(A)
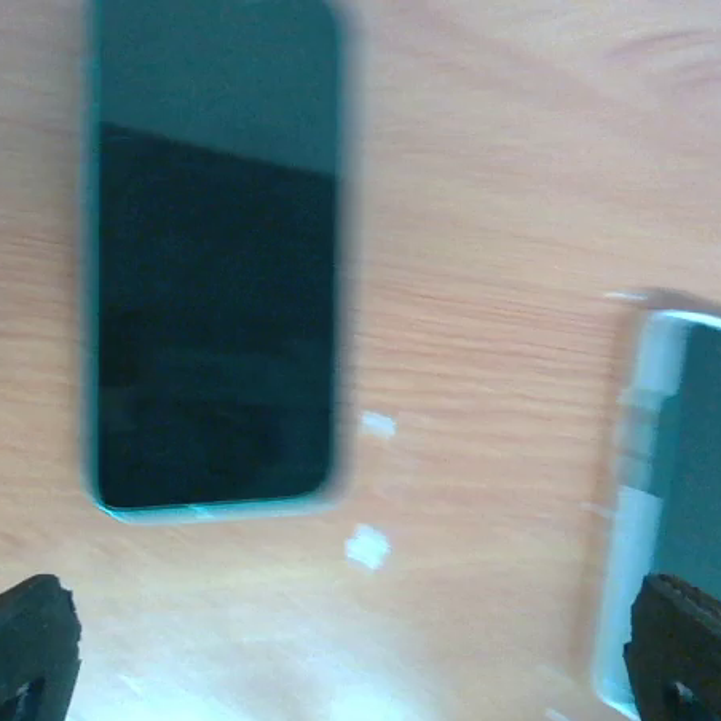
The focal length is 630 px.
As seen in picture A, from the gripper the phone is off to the left.
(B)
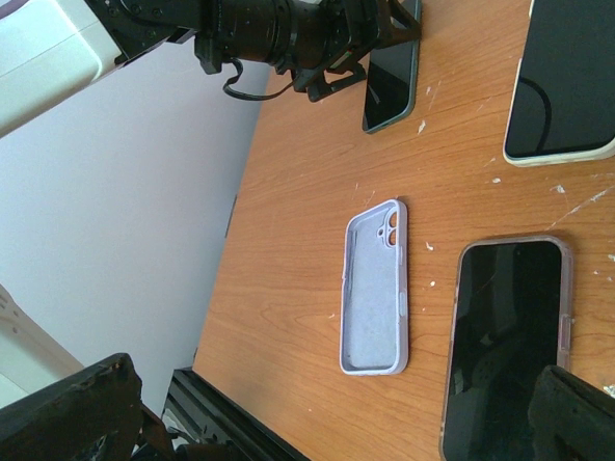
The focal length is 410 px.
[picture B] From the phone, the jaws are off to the left as seen in the photo.
